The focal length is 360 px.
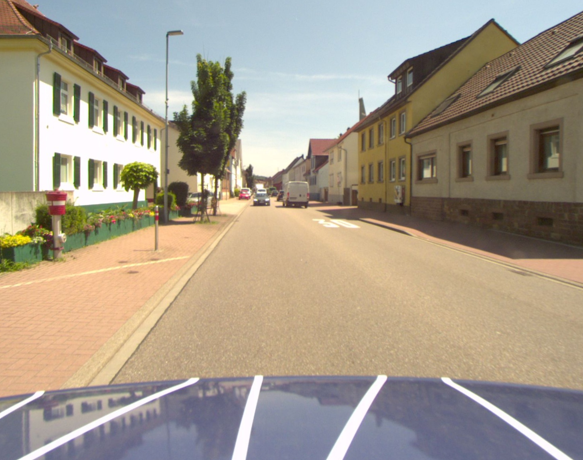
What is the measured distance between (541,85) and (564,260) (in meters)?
5.44

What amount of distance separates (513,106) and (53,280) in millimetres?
14141

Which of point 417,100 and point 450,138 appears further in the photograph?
point 417,100

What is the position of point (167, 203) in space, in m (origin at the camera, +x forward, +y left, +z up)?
(14.94, 5.32, 1.14)

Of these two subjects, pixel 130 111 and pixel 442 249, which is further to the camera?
pixel 130 111

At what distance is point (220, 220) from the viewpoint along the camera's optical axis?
18.1 metres

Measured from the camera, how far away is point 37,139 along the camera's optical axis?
13.9 metres

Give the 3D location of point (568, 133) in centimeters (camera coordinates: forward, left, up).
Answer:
(1066, -759, 274)

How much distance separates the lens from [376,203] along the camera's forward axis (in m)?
27.6

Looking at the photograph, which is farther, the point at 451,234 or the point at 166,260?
the point at 451,234

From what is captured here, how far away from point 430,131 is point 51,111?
57.8ft

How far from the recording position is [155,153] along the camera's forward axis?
2962cm

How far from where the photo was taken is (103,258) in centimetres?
808

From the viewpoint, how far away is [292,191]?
32872 millimetres

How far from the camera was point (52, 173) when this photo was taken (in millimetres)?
15193

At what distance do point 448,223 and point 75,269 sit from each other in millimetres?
15362

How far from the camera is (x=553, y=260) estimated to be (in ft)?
31.3

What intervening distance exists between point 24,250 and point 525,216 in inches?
546

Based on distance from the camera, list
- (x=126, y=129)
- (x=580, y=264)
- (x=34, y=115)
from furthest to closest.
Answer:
(x=126, y=129) > (x=34, y=115) > (x=580, y=264)

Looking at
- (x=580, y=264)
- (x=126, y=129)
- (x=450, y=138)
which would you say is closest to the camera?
(x=580, y=264)

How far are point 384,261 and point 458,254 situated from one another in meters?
2.75

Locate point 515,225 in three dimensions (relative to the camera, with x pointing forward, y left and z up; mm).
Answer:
(13042, -7387, 206)

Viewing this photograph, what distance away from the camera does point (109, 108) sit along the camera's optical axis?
20.5 metres
